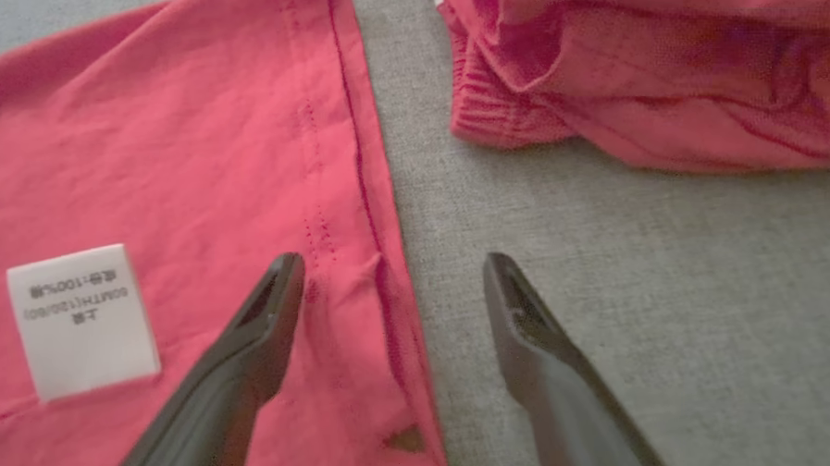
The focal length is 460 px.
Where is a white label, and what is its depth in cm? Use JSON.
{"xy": [80, 313], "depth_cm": 10.5}
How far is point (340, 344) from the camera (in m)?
0.107
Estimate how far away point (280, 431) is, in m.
0.100
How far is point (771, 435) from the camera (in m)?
0.096
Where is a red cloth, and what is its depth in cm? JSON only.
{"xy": [167, 133], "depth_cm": 15.1}
